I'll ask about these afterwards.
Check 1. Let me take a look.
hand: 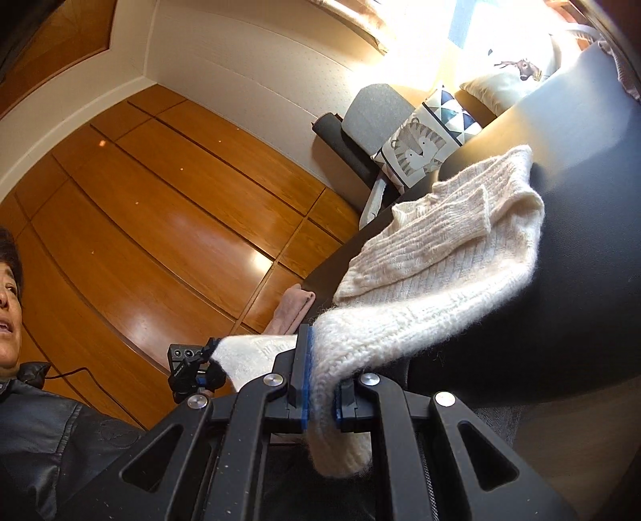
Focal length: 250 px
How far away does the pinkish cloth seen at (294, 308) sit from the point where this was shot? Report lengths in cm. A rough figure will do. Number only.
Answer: 84
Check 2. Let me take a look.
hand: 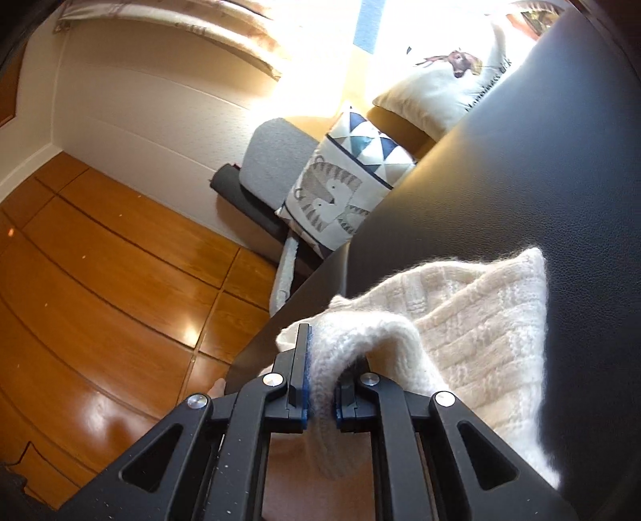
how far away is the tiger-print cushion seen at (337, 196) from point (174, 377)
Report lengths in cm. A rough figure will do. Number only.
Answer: 101
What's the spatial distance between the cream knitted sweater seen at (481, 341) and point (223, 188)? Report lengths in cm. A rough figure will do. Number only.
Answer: 124
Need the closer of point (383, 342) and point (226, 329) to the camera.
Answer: point (383, 342)
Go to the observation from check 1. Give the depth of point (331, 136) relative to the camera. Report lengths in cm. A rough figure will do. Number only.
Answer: 127
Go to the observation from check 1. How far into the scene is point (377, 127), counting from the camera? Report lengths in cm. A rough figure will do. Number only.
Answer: 103
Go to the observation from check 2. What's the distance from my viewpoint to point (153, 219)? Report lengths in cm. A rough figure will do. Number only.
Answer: 127
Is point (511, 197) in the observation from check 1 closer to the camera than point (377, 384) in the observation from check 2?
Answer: No
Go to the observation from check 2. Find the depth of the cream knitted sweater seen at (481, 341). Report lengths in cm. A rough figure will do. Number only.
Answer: 11
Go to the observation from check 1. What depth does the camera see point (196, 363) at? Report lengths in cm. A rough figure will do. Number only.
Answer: 38
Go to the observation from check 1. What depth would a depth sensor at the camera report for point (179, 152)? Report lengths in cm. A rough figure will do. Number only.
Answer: 127
